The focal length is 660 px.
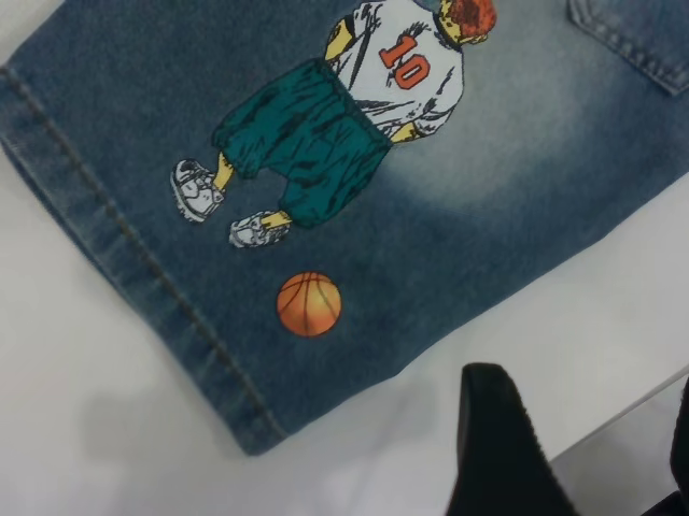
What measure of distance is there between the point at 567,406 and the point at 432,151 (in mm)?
143

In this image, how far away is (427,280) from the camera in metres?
0.297

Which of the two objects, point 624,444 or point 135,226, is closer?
point 135,226

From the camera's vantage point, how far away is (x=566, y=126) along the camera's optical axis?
316mm

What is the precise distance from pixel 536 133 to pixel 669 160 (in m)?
0.074

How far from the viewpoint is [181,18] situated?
0.277 meters

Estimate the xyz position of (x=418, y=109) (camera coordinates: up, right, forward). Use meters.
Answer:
(0.070, 0.030, 0.295)

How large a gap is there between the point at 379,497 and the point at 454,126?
0.568 ft

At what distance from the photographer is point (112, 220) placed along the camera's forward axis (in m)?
0.272

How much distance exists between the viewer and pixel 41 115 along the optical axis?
264mm

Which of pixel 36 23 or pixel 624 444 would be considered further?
pixel 624 444

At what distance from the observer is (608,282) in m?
0.329

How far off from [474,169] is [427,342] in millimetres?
82

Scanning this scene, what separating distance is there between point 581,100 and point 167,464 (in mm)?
252

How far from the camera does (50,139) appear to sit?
26.4 centimetres

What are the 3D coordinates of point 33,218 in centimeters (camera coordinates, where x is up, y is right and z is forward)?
(1.9, -12.9, 27.0)

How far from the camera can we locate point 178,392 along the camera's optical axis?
28.2 centimetres

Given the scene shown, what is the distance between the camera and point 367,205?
29.1 centimetres

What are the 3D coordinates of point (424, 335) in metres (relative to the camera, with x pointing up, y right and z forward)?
(-0.032, 0.033, 0.300)

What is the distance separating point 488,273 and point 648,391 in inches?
4.38
